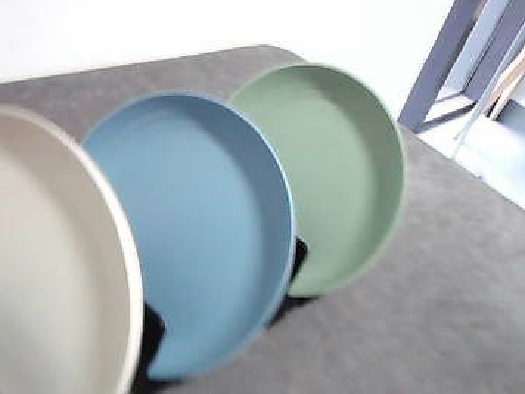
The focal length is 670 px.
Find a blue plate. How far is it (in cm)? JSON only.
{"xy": [193, 173], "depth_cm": 48.7}
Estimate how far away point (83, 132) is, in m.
0.713
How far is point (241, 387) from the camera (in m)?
0.526
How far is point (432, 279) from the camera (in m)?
0.717
